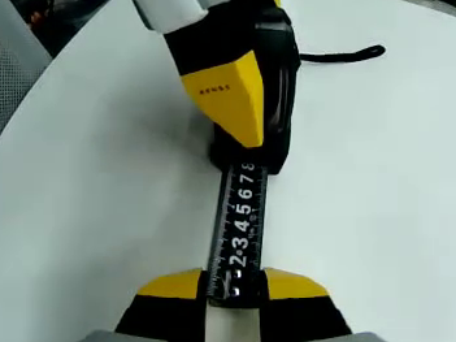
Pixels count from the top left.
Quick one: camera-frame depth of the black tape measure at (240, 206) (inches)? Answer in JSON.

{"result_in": 5.5}

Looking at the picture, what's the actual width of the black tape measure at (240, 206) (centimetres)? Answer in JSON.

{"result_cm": 2.3}

